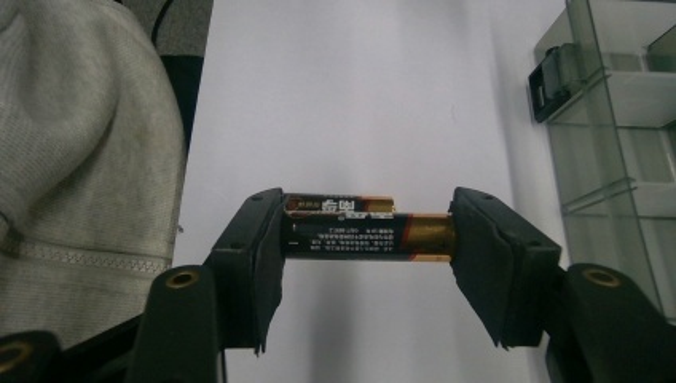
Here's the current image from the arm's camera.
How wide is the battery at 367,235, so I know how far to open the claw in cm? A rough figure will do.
~1 centimeter.
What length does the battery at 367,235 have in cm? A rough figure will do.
~4 centimeters.
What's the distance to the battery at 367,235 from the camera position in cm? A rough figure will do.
~8 centimeters.
